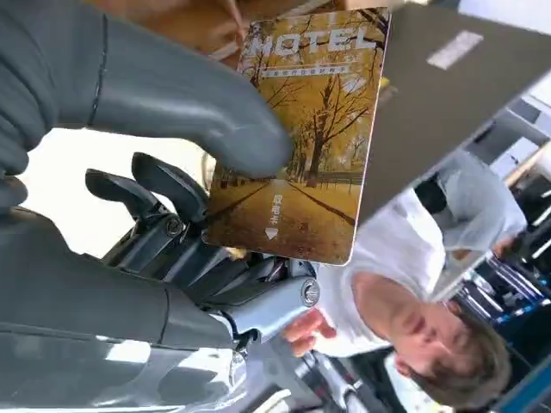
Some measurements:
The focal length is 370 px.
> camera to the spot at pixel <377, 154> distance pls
39.1 cm.
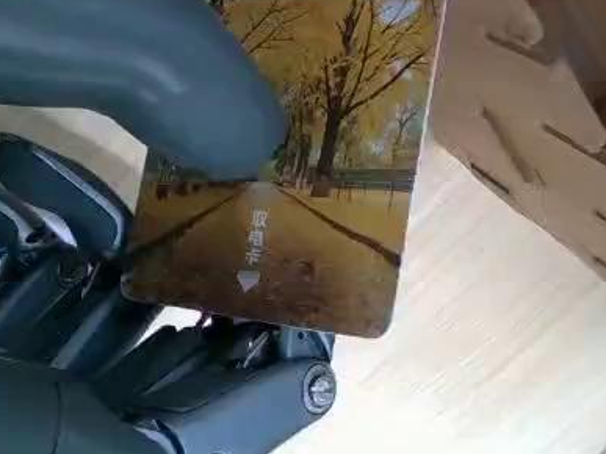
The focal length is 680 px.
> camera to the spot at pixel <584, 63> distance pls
19.6 cm.
